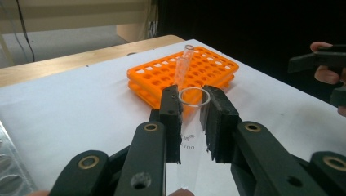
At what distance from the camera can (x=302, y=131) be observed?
1.140ft

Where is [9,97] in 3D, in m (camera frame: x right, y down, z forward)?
(-0.268, -0.001, 0.288)

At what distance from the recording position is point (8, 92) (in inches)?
11.65

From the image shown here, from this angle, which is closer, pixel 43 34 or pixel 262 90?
pixel 262 90

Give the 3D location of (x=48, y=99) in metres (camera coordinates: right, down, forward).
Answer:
(-0.212, 0.002, 0.300)

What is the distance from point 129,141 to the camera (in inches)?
10.33

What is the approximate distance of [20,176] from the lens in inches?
7.29

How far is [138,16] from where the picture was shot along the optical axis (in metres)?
1.762

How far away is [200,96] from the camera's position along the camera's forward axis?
3.95 inches

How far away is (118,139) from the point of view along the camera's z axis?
262 millimetres

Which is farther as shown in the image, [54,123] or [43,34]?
[43,34]

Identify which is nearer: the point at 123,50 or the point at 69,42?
the point at 123,50

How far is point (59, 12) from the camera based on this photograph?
4.227 feet

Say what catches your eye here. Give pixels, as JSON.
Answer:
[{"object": "clear glass test tube", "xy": [190, 123]}]

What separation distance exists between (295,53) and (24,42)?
1.738m

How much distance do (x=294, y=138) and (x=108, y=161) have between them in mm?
367

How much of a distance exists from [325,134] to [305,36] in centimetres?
72.7

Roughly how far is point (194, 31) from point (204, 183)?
1.326 meters
